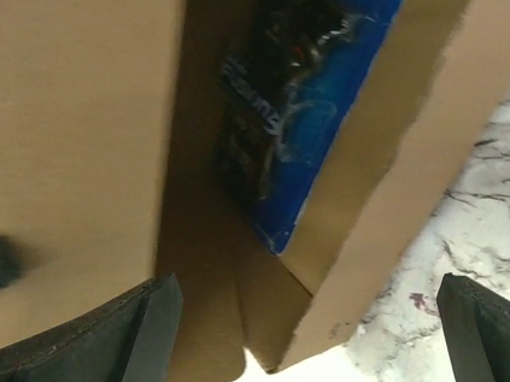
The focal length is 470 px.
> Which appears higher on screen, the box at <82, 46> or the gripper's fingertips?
the box at <82, 46>
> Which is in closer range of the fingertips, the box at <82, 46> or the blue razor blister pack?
box
